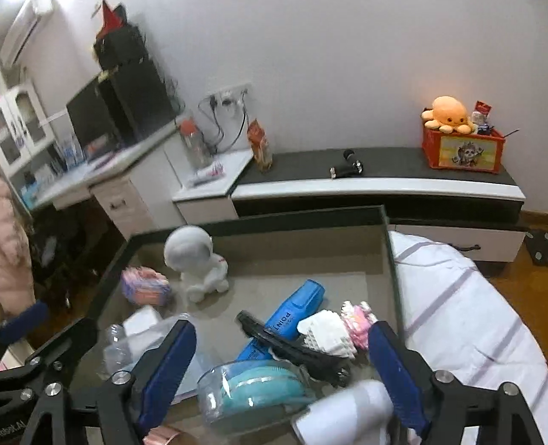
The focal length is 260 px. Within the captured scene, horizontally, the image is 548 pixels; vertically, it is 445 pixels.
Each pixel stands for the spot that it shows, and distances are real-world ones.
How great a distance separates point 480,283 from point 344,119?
1050 millimetres

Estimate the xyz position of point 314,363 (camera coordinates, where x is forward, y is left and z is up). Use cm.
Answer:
(13.9, -2.4, -8.3)

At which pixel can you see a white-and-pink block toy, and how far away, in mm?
(337,330), 159 mm

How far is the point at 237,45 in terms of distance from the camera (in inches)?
38.39

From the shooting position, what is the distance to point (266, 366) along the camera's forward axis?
13.4cm

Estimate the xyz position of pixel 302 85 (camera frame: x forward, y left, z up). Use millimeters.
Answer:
(1038, -118, 606)

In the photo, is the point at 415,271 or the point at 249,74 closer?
the point at 415,271

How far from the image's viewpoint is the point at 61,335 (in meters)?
0.093

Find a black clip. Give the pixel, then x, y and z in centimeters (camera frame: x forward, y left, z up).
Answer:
(294, 349), at (15.2, -1.3, -8.0)

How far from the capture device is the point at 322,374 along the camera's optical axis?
13.4 centimetres

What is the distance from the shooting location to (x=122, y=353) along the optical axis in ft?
0.517

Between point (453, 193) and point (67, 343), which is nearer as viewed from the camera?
point (67, 343)

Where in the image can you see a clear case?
[252, 394]

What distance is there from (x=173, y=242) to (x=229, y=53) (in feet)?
3.684

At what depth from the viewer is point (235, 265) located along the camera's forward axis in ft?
0.868

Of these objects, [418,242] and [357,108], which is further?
[357,108]

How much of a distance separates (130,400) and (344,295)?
18.8 cm

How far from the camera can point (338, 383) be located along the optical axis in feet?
0.435

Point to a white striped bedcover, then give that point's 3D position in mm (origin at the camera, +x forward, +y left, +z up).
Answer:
(464,317), at (158, -151, -70)

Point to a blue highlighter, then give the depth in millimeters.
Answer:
(285, 317), 190 millimeters

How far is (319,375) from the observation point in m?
0.135

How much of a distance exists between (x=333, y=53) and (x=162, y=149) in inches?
33.14
